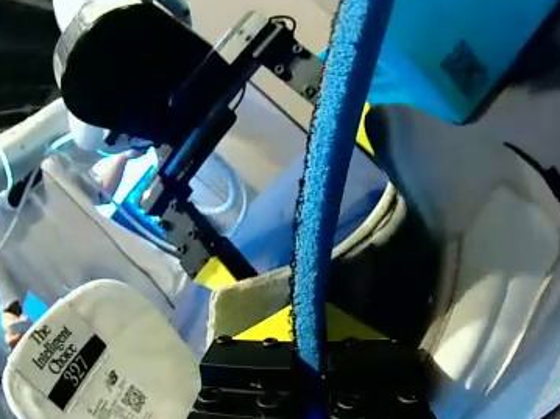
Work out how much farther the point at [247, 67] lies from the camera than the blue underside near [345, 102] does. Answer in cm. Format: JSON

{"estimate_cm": 10.0}

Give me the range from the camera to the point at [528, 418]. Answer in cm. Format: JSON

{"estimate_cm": 7.6}

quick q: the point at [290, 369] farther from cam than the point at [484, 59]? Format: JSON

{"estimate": false}

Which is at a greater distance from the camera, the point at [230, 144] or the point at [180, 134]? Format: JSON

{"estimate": "point at [230, 144]"}

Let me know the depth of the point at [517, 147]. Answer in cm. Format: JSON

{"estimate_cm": 19.2}

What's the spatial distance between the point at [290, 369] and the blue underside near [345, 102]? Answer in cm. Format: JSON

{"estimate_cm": 6.4}

